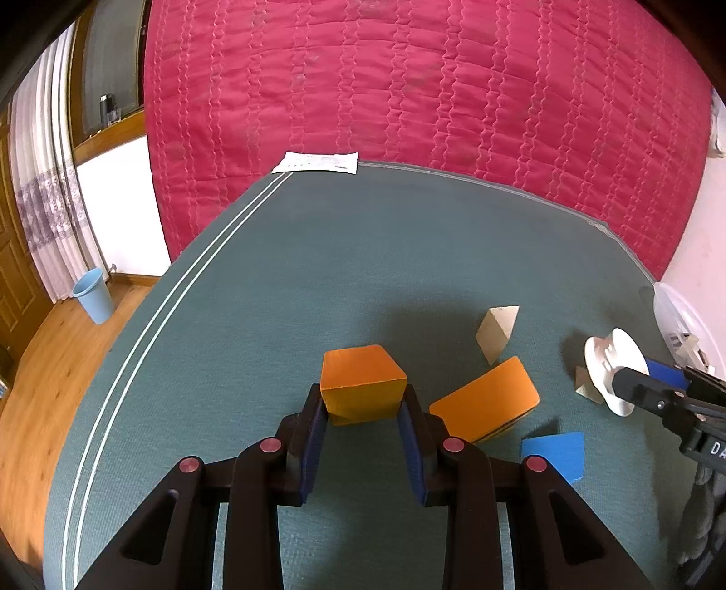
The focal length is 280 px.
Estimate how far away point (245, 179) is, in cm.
54.5
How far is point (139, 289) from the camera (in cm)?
124.6
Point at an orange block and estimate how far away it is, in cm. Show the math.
Position in the image: (362, 381)
Opposite edges: (320, 390), (406, 378)
Span in the image = √((406 − 320)² + (390 − 378)²) = 87 px
Real span ≈ 3.2 cm
Depth = focal length × real span ÷ span in the image = 280 × 3.2 ÷ 87 = 10.3 cm
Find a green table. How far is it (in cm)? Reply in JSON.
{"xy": [318, 272], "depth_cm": 23.1}
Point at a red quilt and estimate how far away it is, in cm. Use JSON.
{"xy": [409, 82], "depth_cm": 39.6}
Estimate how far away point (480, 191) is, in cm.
42.9
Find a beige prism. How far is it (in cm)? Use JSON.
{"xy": [497, 331], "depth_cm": 16.5}
